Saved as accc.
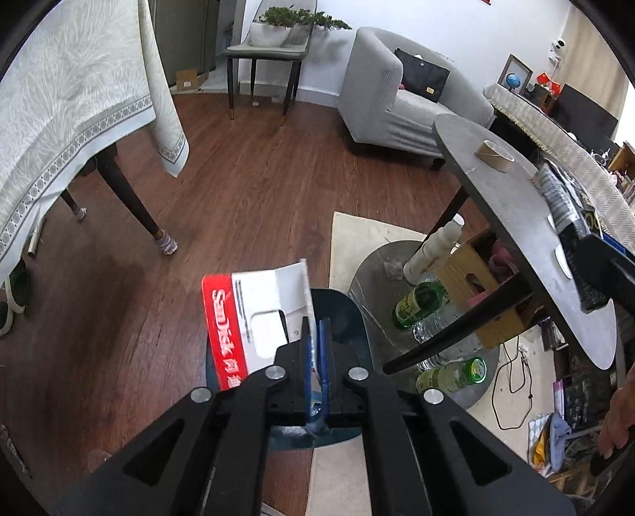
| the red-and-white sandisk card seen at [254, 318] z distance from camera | 12.9 cm |
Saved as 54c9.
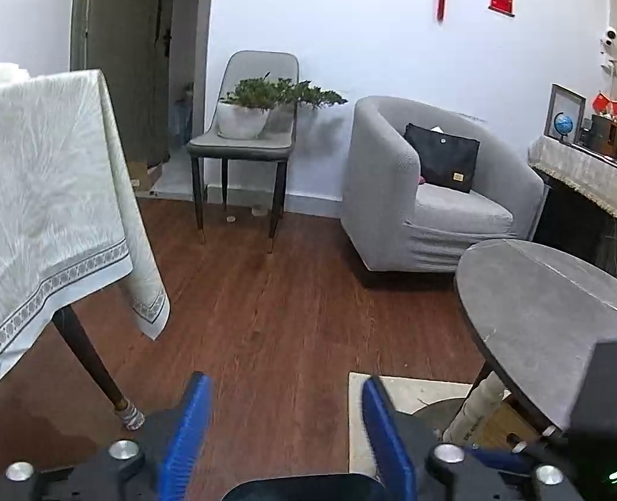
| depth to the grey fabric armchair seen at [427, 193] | 125.6 cm |
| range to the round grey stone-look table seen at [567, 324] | 33.8 cm |
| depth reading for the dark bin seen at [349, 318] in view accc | 37.2 cm |
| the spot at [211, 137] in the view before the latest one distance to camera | 101.1 cm |
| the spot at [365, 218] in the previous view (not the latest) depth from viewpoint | 86.9 cm |
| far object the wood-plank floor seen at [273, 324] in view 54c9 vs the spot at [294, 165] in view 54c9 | the spot at [294, 165] in view 54c9 |
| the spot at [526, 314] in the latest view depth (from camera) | 34.5 cm |
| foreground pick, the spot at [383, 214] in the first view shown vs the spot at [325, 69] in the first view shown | the spot at [383, 214] in the first view shown |
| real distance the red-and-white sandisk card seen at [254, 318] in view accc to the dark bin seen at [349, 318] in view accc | 26.4 cm |
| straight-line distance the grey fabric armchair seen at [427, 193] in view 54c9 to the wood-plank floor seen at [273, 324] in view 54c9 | 71.2 cm |
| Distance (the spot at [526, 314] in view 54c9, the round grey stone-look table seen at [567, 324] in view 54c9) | 6.5 cm |
